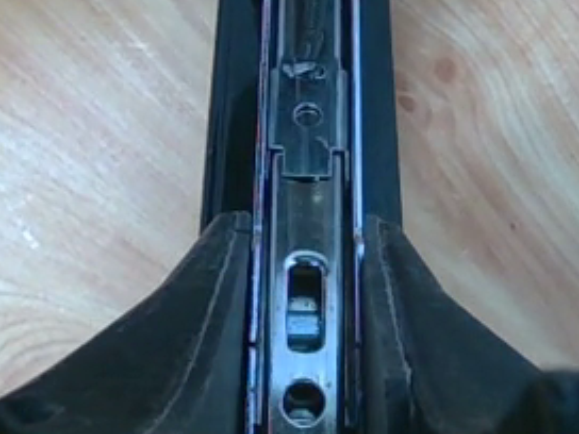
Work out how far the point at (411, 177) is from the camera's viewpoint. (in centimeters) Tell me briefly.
The point at (411, 177) appears at a camera distance of 20.2 centimeters.
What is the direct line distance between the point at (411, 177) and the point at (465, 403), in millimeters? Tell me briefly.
Taking depth into account, the point at (411, 177) and the point at (465, 403) are 126 millimeters apart.
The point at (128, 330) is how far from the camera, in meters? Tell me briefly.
Looking through the camera, the point at (128, 330) is about 0.099 meters away.
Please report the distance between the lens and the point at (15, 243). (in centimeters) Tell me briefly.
The point at (15, 243) has a depth from the camera of 20.2 centimeters.
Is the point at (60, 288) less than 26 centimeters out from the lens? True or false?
true
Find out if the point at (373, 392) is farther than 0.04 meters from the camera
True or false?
true
